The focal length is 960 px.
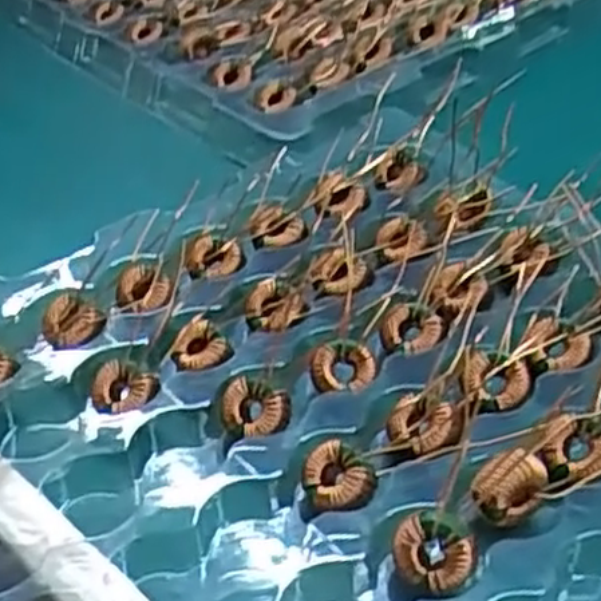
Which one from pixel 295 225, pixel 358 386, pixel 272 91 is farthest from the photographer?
pixel 272 91

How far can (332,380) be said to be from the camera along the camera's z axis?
0.326 meters

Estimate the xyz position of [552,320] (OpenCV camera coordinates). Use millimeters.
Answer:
(87, 7, 345)

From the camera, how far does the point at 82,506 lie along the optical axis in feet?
0.978

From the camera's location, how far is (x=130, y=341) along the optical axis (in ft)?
1.096

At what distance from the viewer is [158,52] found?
1.674 ft

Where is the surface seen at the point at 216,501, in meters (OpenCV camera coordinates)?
(-0.026, 0.061, 0.292)

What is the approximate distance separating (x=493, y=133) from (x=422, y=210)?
49 mm

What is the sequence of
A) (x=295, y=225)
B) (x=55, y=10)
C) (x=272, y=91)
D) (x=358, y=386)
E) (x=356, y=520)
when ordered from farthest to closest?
(x=55, y=10) → (x=272, y=91) → (x=295, y=225) → (x=358, y=386) → (x=356, y=520)

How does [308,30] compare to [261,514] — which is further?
[308,30]

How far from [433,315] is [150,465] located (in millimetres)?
114

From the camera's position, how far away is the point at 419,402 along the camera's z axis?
311 mm

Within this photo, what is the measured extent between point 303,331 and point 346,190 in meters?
0.083

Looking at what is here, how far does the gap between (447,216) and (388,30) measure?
17.3cm

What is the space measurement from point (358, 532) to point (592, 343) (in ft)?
0.373

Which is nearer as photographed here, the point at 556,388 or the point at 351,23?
the point at 556,388

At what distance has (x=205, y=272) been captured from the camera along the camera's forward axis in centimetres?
36.5

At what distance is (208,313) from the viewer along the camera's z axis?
0.342 m

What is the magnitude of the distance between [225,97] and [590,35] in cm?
20.7

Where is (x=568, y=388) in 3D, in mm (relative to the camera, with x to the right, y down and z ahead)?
(87, 29, 325)

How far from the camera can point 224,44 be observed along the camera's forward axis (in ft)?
1.717

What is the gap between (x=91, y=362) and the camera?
327mm

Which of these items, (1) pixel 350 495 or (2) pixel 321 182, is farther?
(2) pixel 321 182
